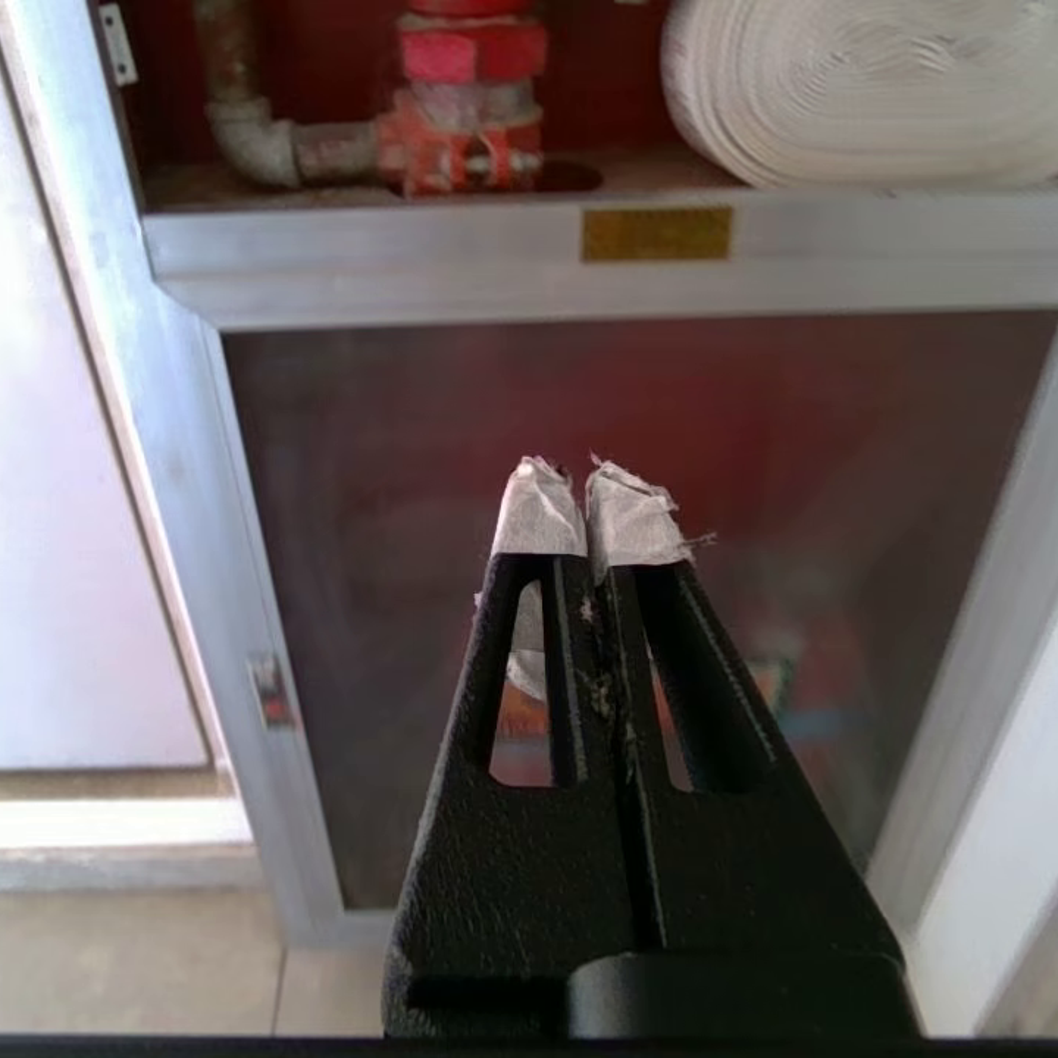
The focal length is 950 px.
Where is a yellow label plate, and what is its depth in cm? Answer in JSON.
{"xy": [623, 232], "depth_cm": 58.4}
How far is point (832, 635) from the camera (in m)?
0.797
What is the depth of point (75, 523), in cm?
99.1
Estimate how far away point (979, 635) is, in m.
0.793
